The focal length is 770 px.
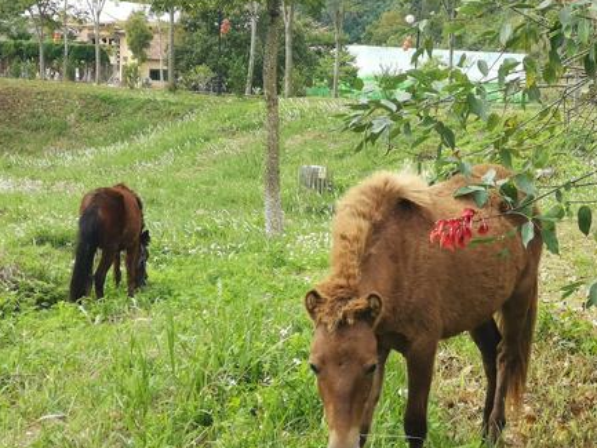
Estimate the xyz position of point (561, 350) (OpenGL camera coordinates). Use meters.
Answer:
(2.18, -1.05, -6.22)

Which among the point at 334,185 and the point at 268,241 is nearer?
the point at 268,241

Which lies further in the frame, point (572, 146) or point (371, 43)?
point (371, 43)

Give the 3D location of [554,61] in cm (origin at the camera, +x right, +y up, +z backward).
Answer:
(111, 71, -330)

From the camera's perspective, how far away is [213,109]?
27771mm

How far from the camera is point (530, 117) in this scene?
194 inches

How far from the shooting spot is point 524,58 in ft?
11.7

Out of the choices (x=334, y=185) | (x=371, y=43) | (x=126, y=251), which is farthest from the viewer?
(x=371, y=43)

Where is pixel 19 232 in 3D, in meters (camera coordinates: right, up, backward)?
(-4.18, -0.13, -11.90)

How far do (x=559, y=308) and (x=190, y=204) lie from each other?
33.7 feet

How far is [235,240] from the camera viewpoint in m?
11.9

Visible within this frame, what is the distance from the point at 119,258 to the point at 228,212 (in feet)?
16.9

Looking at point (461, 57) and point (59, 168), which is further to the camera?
point (59, 168)

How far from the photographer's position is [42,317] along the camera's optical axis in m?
7.50

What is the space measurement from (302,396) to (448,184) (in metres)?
1.76

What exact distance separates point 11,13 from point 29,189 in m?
27.5

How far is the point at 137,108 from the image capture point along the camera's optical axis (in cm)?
3093

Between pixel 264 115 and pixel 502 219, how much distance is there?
65.3ft

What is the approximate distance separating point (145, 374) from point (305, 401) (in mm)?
1108

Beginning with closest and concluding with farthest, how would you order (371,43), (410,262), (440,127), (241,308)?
(440,127) → (410,262) → (241,308) → (371,43)

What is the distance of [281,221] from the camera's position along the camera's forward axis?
12.3 metres

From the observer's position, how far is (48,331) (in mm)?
6821

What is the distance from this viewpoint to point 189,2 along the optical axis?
11.5 m
